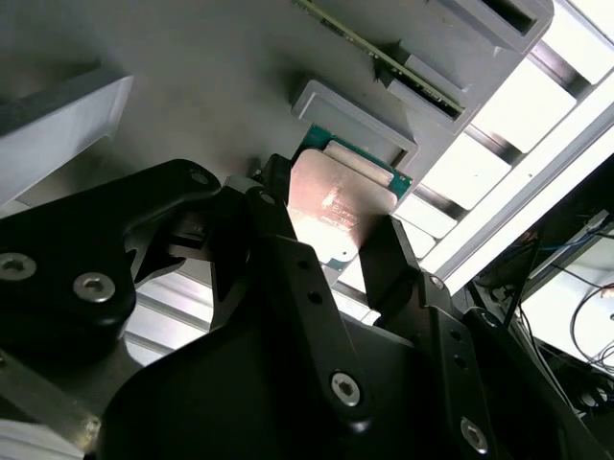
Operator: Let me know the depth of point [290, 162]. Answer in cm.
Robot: 14cm
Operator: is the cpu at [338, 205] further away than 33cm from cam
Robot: no
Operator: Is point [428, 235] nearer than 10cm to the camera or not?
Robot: no
